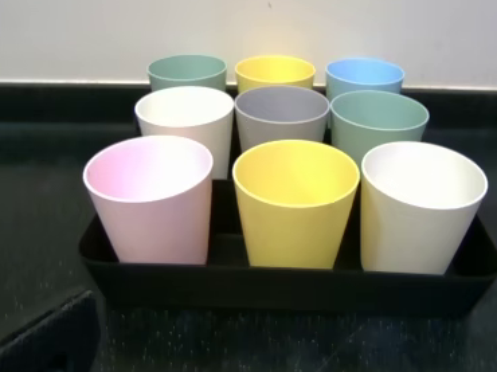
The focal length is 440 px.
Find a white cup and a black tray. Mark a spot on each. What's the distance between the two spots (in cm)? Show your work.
White cup: at (422, 207), depth ≈ 23.4 cm
Black tray: at (292, 286), depth ≈ 26.4 cm
Difference in the image plane ≈ 8.5 cm
Depth difference = 26.4 − 23.4 = 3.0 cm
Total distance = √(difference in the image plane² + depth difference²) = √(8.5² + 3.0²) = 9.0 cm
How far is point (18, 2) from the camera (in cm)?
43.0
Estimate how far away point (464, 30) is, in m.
0.457
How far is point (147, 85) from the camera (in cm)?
47.0
